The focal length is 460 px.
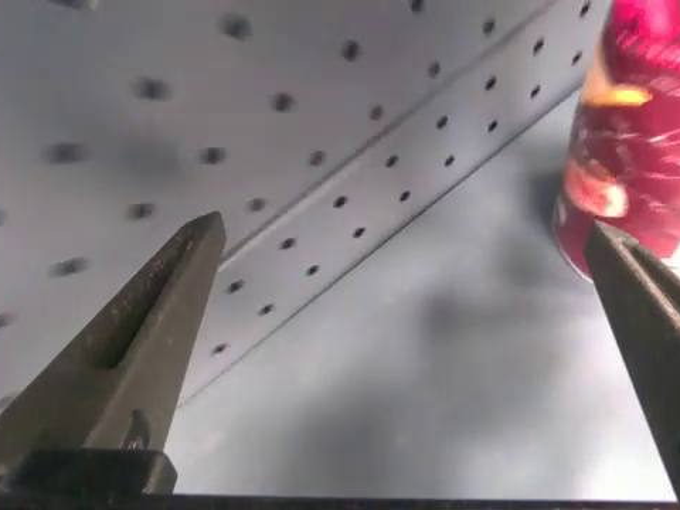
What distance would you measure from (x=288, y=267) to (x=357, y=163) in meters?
0.047

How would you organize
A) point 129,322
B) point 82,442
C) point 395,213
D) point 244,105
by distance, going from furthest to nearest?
point 395,213, point 244,105, point 129,322, point 82,442

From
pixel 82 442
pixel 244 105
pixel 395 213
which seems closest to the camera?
pixel 82 442

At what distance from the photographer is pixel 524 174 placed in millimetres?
196

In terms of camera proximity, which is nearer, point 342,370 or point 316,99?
point 316,99

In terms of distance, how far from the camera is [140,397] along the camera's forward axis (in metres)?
0.083

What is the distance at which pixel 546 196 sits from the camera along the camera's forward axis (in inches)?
7.43

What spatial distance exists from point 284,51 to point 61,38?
4.9 cm

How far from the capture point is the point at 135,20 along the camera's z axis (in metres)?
0.098

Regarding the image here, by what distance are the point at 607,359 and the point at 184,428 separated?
0.161m

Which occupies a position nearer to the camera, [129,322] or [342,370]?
[129,322]

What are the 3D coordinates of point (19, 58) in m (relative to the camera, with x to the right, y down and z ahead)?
(-0.062, -0.038, 0.092)

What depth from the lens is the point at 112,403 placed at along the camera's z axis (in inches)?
2.92

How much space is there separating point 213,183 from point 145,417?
0.234ft

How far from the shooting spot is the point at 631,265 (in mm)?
100

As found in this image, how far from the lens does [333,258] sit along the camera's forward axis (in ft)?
0.614

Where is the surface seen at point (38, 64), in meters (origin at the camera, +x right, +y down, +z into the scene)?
(-0.060, -0.038, 0.095)

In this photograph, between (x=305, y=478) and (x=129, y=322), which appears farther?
(x=305, y=478)

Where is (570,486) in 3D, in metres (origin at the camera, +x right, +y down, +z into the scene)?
(0.073, 0.074, 0.140)

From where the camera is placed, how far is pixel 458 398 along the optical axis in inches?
6.38

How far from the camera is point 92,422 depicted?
0.070 metres

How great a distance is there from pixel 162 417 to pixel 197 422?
0.336ft

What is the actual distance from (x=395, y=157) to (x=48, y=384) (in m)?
0.130
